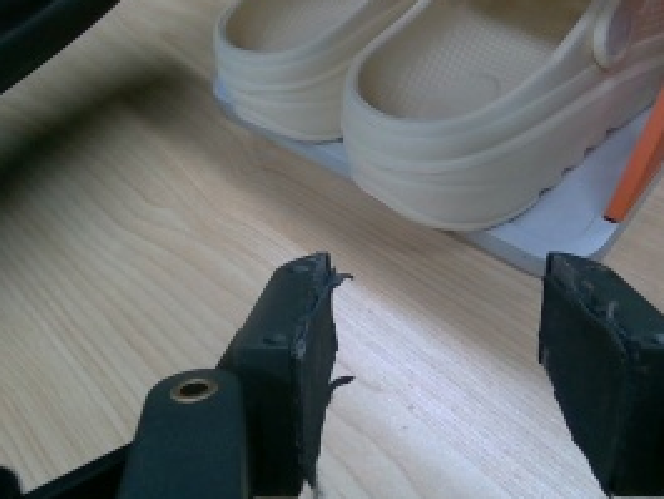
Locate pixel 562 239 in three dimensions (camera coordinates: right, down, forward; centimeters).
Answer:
(9.2, -0.4, 20.8)

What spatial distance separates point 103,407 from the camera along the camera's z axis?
22.8 centimetres

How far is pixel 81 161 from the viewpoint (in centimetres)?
33.4

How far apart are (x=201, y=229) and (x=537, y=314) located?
0.16 metres

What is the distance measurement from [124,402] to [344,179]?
140 millimetres

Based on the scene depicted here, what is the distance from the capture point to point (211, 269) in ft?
0.85

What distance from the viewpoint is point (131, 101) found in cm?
36.1

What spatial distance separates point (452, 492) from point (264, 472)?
0.12 m

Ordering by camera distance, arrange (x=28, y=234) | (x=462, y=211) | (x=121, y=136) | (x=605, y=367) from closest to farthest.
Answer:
(x=605, y=367) → (x=462, y=211) → (x=28, y=234) → (x=121, y=136)

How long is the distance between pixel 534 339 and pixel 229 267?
0.14 metres

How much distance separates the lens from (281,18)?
290mm

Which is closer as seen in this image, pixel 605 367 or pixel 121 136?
pixel 605 367

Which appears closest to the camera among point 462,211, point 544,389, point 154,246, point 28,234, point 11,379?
point 544,389

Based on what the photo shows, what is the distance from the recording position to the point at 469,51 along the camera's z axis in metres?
0.24

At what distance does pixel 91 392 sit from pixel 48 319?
5.1 cm

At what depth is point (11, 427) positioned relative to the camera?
0.767ft

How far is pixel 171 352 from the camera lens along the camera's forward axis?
0.775 feet

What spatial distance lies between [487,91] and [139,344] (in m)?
0.18

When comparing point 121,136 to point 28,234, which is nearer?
point 28,234

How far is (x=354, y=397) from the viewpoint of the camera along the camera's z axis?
0.20 meters

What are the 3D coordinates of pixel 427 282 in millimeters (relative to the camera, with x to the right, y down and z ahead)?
(40, 14, 225)

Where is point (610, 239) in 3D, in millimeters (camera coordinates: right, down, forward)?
(110, -4, 204)

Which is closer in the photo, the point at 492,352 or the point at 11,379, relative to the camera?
the point at 492,352
